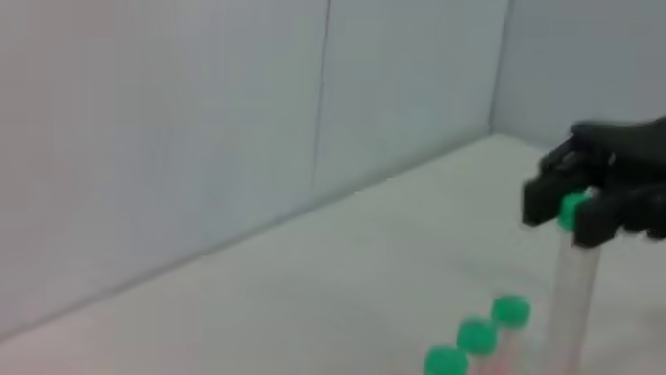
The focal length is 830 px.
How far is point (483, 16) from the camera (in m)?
1.004
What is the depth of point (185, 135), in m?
0.645
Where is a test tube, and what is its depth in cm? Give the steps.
Location: (579, 264)
Edge pixels: (551, 312), (587, 316)
Size in pixels = √((587 - 551)² + (316 - 312)²) = 36 px
Physical size ≈ 2.0 cm
Distance from the camera = focal length · physical size / size in pixels = 830 · 2.0 / 36 = 46.1 cm
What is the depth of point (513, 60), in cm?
108.2
